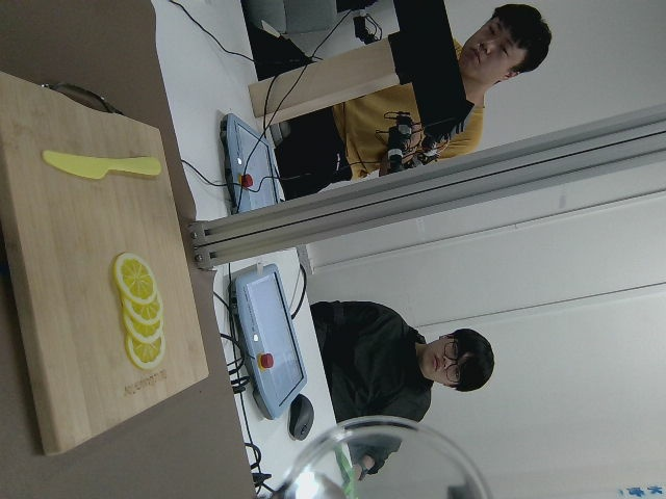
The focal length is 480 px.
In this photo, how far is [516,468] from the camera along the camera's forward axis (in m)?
2.47

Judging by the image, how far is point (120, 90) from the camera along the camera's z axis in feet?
1.96

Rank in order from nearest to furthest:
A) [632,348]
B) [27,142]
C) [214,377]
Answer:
[27,142]
[214,377]
[632,348]

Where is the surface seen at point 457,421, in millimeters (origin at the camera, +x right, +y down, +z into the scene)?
(647, 915, 2530)

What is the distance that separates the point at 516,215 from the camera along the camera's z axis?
2.37m

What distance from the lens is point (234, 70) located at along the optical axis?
1.24 metres

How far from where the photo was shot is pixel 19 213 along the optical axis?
0.40m

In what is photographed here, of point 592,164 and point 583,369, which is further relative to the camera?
point 583,369

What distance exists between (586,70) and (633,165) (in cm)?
203.7

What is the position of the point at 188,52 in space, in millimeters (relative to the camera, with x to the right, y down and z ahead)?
(-308, -415, 1020)

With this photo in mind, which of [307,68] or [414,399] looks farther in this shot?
[414,399]

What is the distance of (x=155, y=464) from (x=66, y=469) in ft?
0.39

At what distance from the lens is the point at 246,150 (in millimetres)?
1122

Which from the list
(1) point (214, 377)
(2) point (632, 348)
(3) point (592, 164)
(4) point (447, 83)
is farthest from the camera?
(2) point (632, 348)

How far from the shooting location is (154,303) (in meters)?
0.53

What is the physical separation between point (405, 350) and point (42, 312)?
137.5 centimetres

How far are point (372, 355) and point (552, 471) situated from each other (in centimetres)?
150.0

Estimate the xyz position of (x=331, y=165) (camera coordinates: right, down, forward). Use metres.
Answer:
(-0.010, -0.277, 1.622)

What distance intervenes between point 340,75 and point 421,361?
96.7 centimetres

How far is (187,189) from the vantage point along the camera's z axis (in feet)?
2.24

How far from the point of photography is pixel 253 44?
149.8 cm

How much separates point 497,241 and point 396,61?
143.5 centimetres
